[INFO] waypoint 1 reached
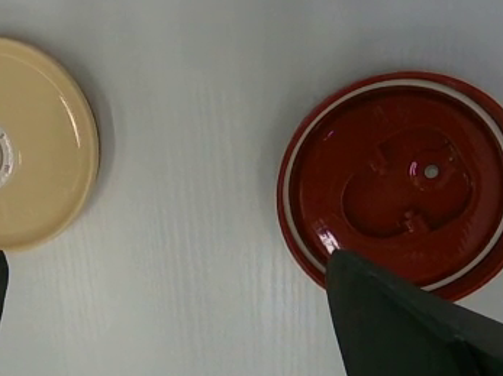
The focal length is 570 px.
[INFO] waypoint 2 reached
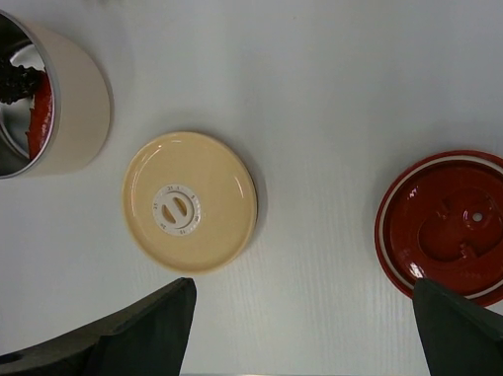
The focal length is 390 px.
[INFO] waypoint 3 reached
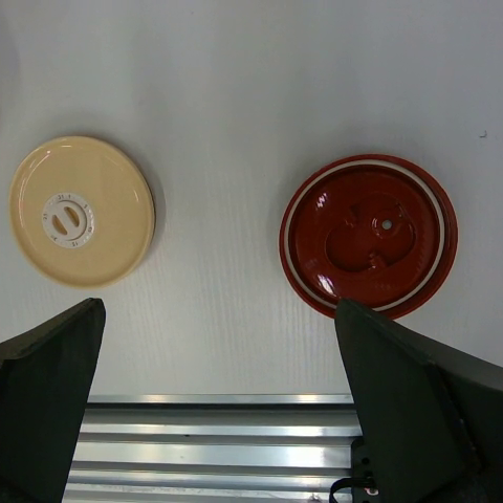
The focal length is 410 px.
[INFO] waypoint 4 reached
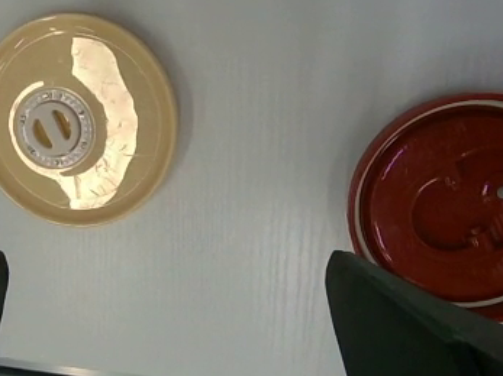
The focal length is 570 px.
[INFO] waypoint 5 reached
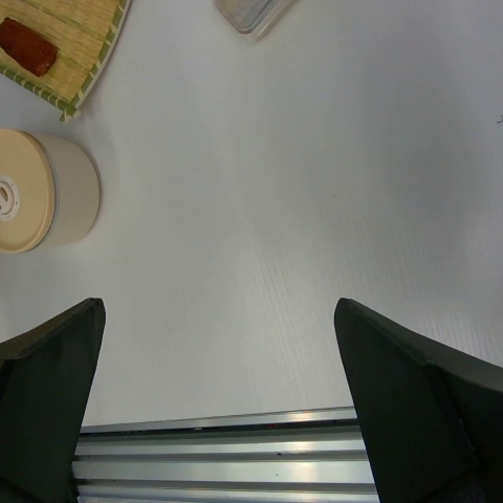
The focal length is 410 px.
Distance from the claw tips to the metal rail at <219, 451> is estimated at 30.0 cm.
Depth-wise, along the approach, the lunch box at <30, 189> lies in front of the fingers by 20.0 cm.
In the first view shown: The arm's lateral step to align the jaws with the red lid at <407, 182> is 11.7 cm to the right.
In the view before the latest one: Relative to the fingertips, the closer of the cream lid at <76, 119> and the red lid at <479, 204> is the cream lid.
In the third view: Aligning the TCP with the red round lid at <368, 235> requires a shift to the right.
